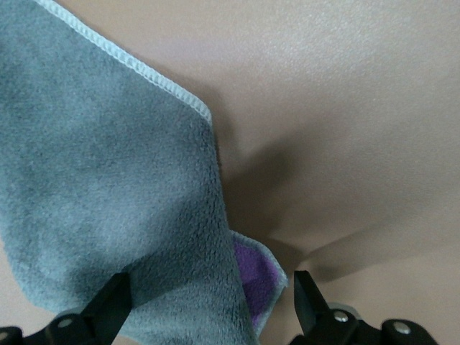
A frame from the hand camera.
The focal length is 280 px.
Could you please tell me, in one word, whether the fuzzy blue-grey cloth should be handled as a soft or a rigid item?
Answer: Soft
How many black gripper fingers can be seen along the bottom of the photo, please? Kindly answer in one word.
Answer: Two
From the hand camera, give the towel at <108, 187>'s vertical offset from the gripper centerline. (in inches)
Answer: 2.1 inches up.
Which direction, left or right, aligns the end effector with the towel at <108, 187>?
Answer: Left.
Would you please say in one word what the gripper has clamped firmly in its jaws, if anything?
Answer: Nothing
